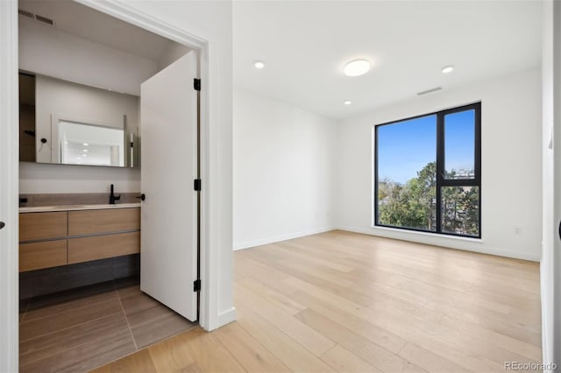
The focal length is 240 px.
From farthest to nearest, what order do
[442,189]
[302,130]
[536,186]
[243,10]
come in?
[302,130], [442,189], [536,186], [243,10]

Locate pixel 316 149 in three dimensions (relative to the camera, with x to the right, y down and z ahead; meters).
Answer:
(0.77, -0.81, 5.14)

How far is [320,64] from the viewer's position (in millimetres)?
3086

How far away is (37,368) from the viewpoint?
1.32 m

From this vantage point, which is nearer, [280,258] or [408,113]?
[280,258]

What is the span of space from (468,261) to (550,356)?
2.83 metres

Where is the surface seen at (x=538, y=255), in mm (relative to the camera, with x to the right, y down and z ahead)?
(3379, 901, 3111)

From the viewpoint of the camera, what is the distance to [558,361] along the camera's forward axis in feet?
2.06

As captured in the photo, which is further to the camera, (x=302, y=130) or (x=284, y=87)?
(x=302, y=130)

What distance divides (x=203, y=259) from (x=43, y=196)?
1.82 metres

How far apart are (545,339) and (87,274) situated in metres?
3.63

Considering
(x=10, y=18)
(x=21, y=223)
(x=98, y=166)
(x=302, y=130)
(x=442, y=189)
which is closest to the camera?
(x=10, y=18)

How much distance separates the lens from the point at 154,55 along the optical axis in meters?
2.80

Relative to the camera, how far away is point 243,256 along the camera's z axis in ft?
11.2

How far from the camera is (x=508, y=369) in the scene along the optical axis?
130 cm

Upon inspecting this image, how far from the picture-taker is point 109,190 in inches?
103

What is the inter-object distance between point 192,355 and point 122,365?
1.23ft

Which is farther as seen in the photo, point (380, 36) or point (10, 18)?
point (380, 36)

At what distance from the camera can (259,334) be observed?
1.61m

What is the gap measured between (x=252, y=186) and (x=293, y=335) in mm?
2668

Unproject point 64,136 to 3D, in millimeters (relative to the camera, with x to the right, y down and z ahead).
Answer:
(-2164, -505, 2381)

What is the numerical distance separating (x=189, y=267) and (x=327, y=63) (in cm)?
285

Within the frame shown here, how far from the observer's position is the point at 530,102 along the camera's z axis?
10.4ft
